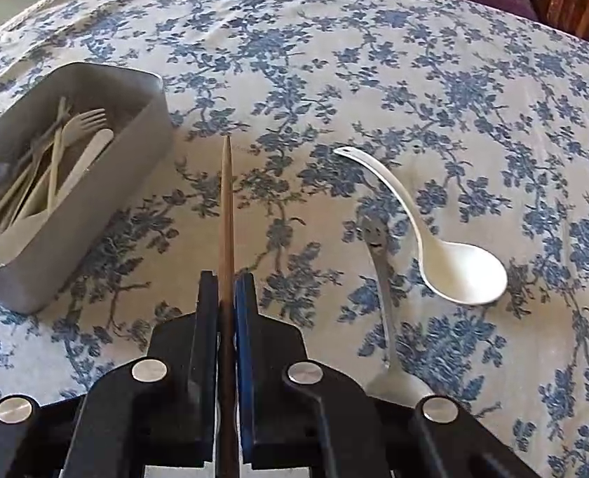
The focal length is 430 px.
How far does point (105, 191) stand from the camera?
0.272 meters

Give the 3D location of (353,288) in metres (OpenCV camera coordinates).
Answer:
(0.037, 0.032, 0.273)

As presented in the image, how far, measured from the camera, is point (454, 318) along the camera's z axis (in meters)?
0.262

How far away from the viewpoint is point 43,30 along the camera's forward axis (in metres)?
0.480

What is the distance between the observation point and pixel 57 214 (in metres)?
0.229

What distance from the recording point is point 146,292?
0.859 ft

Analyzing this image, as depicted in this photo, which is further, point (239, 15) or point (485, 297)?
point (239, 15)

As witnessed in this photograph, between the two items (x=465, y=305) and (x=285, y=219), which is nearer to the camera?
(x=465, y=305)

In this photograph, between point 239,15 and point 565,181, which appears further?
point 239,15

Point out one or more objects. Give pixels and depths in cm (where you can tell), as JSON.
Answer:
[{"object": "brown chopstick", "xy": [225, 212]}, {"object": "white ceramic spoon", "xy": [465, 275], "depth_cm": 27.1}, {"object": "metal spoon", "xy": [386, 303], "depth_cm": 26.3}, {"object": "blue floral cloth", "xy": [369, 58], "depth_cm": 44.3}]

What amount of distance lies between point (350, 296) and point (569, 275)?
0.176 metres

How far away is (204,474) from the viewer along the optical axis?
199 millimetres

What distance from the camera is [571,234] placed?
0.306 metres

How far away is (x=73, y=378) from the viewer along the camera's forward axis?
0.222m

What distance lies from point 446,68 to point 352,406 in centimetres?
45.7

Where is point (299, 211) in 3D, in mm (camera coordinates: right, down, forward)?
(4, -20, 308)

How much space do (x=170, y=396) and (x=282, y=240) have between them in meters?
0.217

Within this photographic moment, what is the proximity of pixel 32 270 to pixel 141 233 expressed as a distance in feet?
0.280
